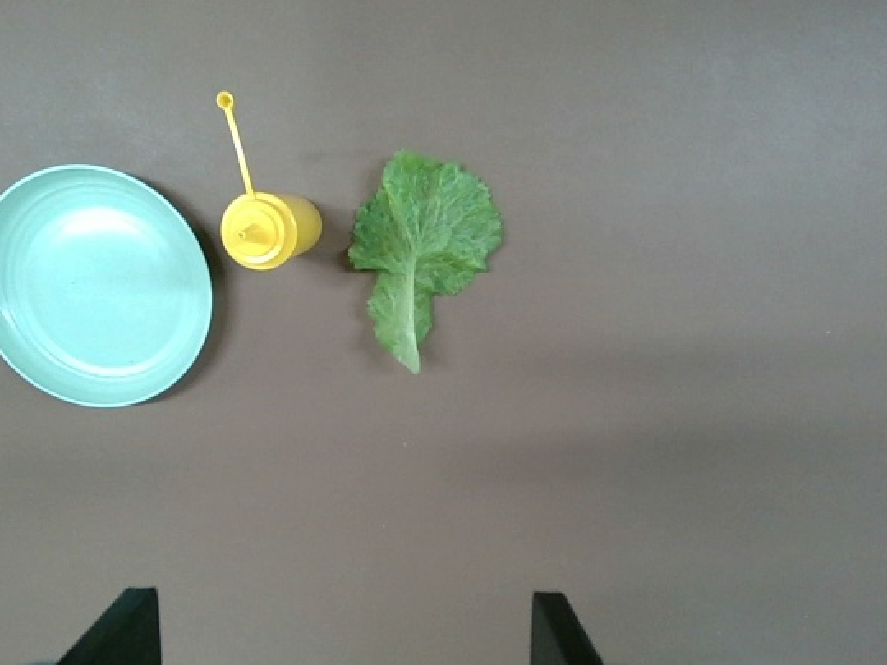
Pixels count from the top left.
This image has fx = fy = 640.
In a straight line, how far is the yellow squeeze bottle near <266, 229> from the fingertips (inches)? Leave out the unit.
10.7
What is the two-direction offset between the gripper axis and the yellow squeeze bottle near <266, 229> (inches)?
2.5 left, then 4.8 up
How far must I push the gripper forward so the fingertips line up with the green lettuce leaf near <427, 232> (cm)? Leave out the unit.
36.5
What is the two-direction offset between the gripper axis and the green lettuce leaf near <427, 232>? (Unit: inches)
1.6 right, then 5.3 up
